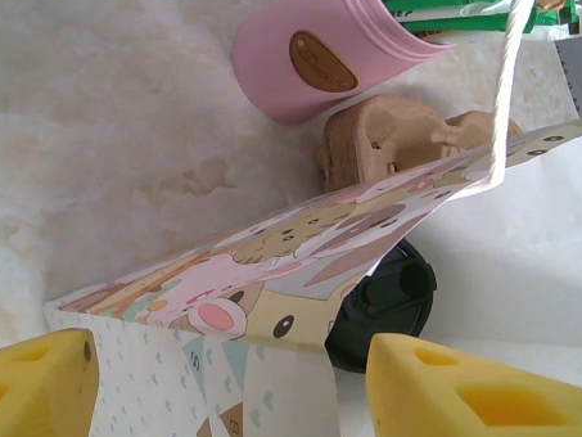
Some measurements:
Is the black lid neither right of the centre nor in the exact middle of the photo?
No.
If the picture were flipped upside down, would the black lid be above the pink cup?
Yes.
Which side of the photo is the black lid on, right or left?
Right.
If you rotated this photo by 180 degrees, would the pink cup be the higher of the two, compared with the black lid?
No.
